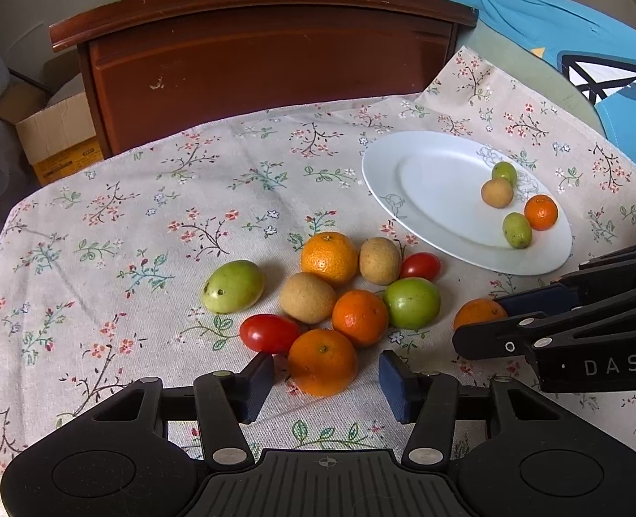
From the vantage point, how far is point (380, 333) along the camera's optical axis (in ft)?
0.552

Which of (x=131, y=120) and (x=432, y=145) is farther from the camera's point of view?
(x=432, y=145)

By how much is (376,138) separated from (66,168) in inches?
17.23

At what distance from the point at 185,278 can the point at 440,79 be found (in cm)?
39.6

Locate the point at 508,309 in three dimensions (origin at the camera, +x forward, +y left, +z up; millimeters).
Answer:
(170, -111, -29)

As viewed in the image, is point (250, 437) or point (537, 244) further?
point (537, 244)

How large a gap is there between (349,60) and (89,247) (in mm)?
334

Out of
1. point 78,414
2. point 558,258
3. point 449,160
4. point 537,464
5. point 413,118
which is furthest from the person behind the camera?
point 413,118

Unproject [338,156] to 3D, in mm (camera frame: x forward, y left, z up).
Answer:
(311, -19, 98)

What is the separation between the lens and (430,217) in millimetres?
248

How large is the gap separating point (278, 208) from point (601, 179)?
0.340 meters

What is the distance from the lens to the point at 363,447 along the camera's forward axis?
0.138m

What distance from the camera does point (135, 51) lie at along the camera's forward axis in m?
0.236

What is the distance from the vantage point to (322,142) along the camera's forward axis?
0.322 m

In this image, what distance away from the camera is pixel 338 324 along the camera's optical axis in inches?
6.65

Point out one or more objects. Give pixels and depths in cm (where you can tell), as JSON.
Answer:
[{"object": "floral tablecloth", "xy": [126, 202], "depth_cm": 25.4}, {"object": "blue cushion", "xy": [597, 58]}, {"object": "dark wooden headboard", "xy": [261, 58], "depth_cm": 30.2}, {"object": "cardboard box", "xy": [59, 134], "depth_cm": 33.3}]

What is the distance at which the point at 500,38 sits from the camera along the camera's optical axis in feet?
1.042

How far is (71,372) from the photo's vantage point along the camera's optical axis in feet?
0.490
